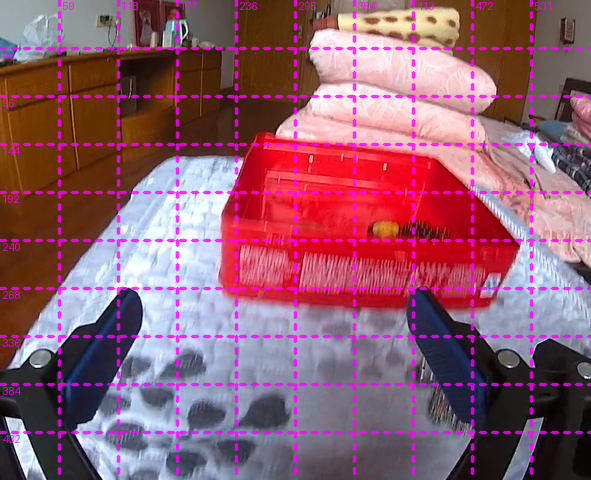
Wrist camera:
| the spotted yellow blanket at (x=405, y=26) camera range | 86.3 cm |
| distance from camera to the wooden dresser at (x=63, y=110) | 116.6 cm |
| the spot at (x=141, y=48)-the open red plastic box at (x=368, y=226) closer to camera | the open red plastic box at (x=368, y=226) |
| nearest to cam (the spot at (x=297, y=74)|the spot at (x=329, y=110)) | the spot at (x=329, y=110) |
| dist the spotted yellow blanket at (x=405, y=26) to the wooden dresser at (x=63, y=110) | 152.7 cm |
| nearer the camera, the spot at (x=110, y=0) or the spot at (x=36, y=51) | the spot at (x=36, y=51) |
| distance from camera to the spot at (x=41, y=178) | 116.0 cm |
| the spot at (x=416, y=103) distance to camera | 94.5 cm |
